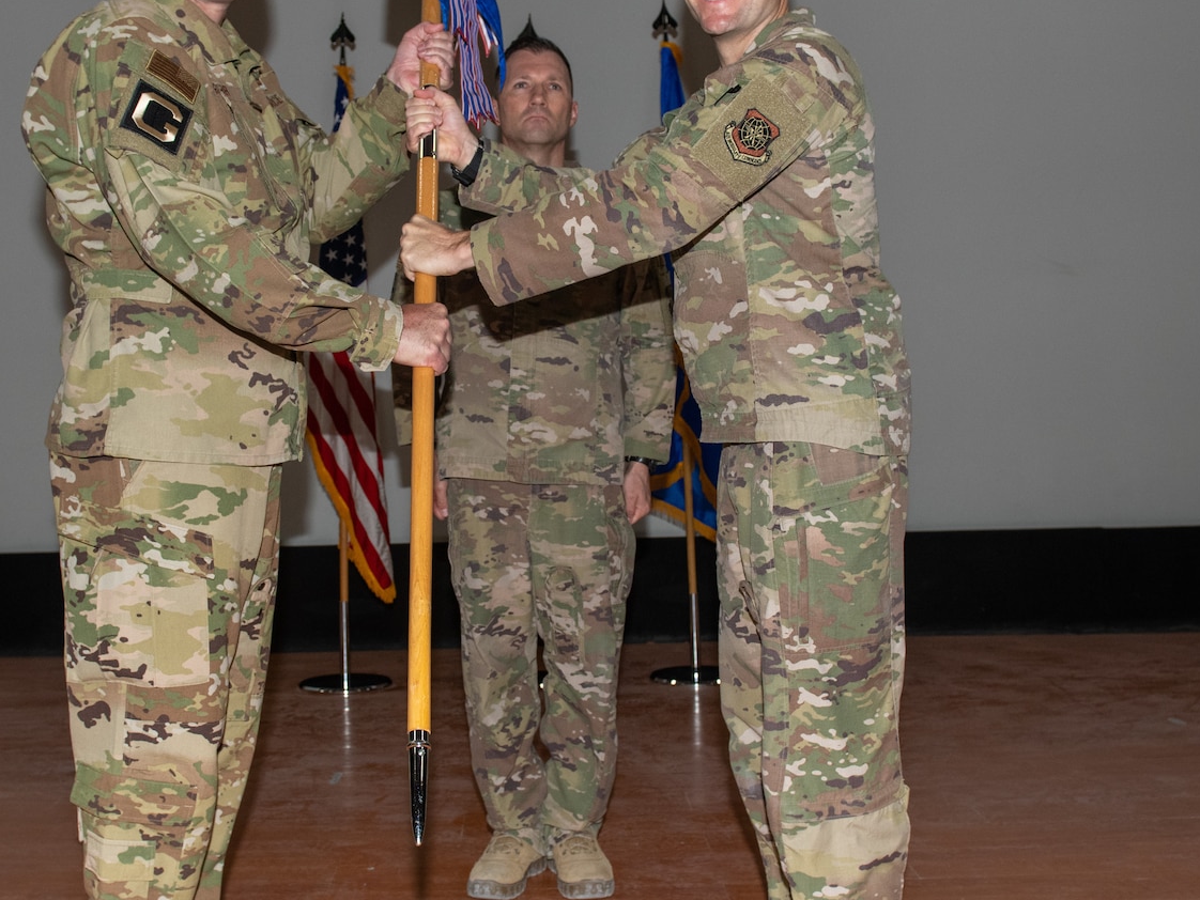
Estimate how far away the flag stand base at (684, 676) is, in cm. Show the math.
Edges: (650, 675), (719, 675)
True span ≈ 24.2 cm
Apparent span = 719 - 650 = 69 px
Focal length ≈ 1510 px
Depth = focal length × true span / apparent span = 1510 × 24.2 / 69 = 529.6 cm
